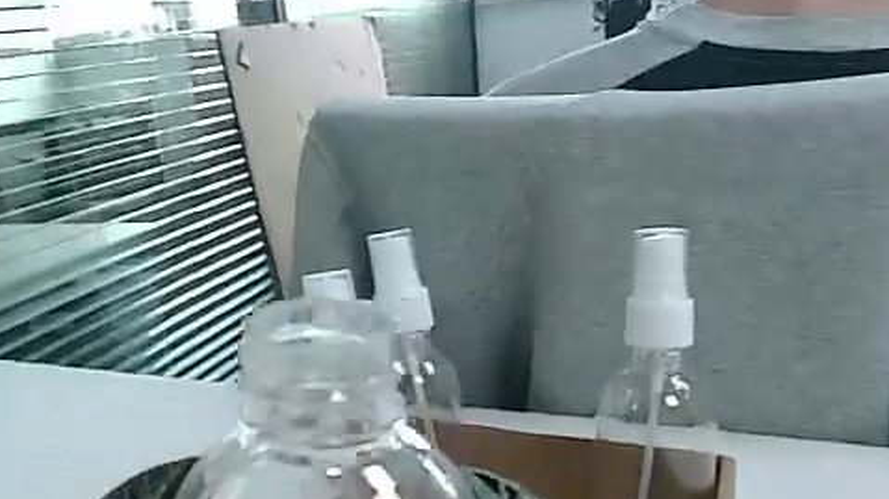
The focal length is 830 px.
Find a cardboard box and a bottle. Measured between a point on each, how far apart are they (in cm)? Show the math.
Cardboard box: pixel (585, 481), depth: about 37.3 cm
Bottle: pixel (429, 383), depth: about 36.4 cm
Offset in the image plane: about 8.3 cm
Depth offset = 37.3 - 36.4 = 0.9 cm
Total distance = sqrt(offset in the image plane^2 + depth offset^2) = sqrt(8.3^2 + 0.9^2) = 8.3 cm
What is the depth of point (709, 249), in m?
0.461
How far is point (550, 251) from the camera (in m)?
0.501
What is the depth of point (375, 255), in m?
0.353
